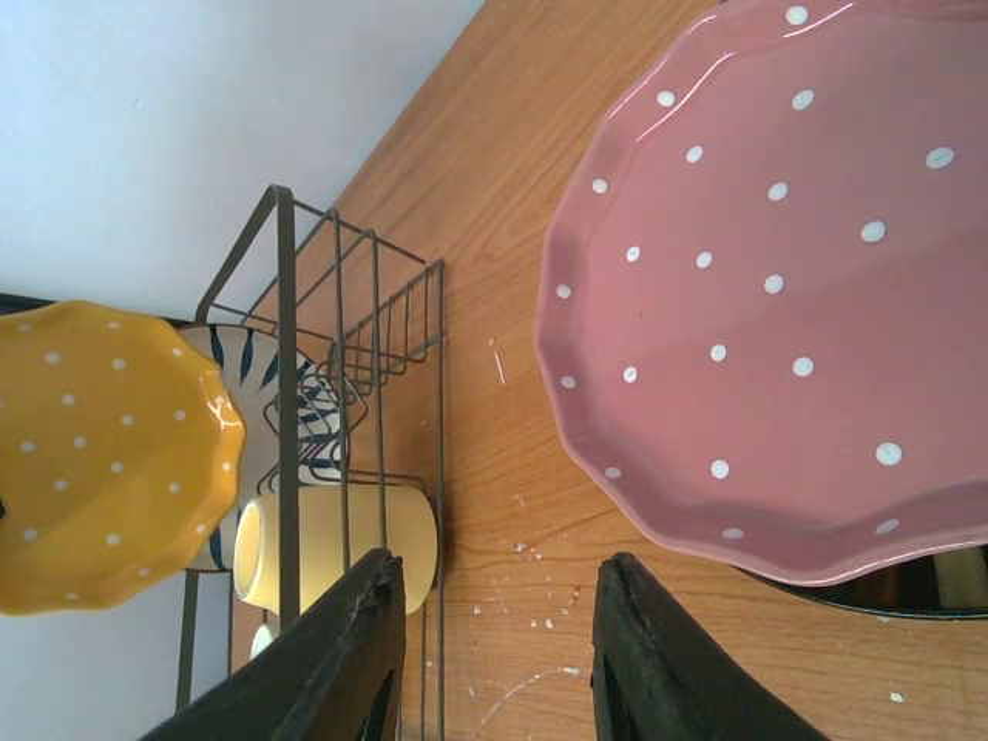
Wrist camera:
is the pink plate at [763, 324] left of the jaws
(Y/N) N.
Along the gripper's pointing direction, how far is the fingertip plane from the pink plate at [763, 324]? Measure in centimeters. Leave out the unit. 11.7
